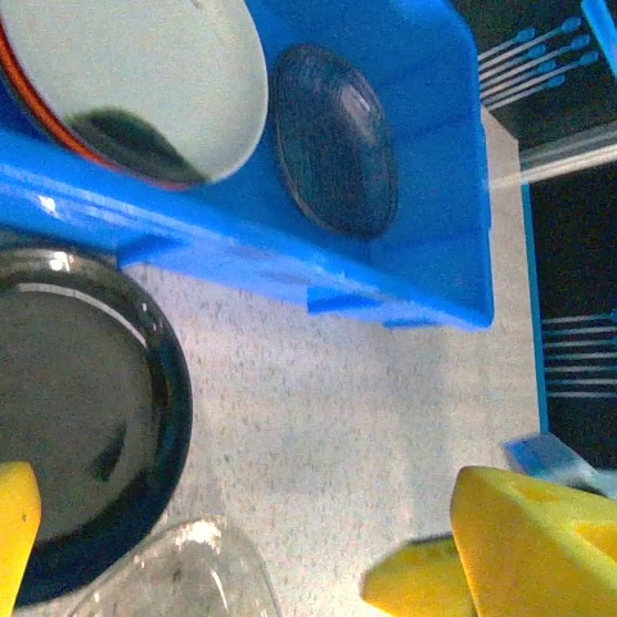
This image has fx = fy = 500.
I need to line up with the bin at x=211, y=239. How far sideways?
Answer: Left: 1.2 cm.
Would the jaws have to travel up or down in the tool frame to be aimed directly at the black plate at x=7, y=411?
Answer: Down.
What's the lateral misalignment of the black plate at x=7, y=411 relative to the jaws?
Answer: Left: 10.2 cm.
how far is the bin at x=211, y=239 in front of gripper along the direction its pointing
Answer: Around 10.8 cm.
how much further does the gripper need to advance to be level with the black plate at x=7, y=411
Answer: Around 10.1 cm.
